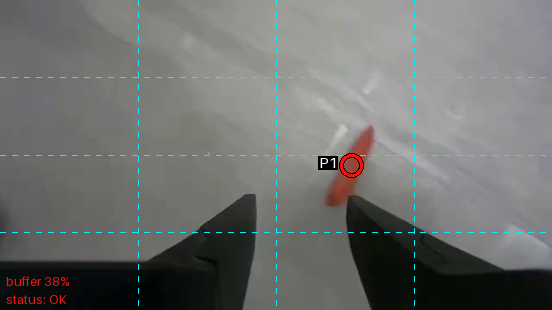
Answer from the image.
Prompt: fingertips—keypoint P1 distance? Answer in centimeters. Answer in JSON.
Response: {"estimate_cm": 9.3}

